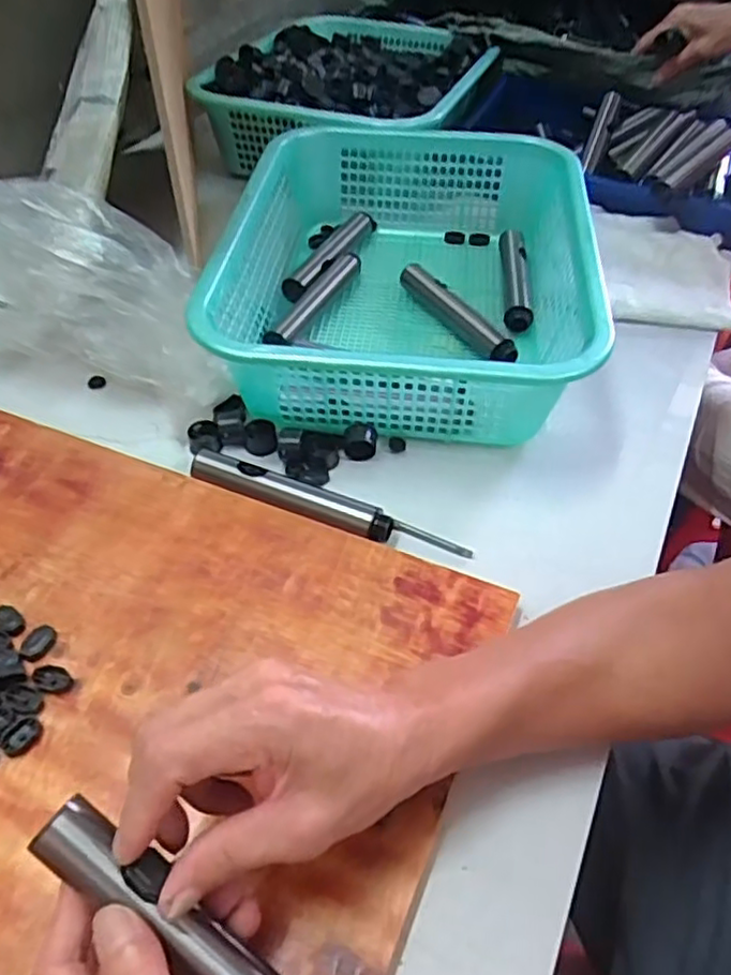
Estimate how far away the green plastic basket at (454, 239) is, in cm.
60.2
